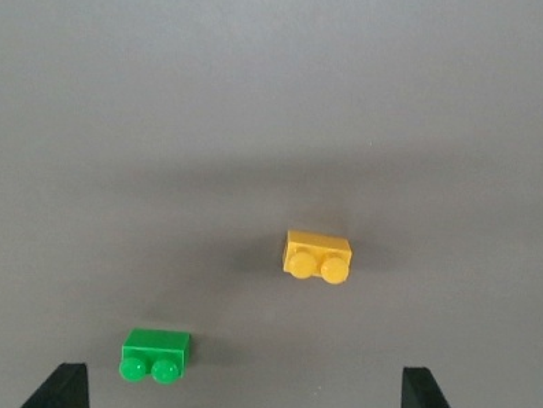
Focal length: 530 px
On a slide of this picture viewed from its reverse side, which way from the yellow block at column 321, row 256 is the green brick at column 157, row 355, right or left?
Right.
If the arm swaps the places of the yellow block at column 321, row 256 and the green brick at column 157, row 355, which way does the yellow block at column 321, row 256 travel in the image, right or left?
Left.
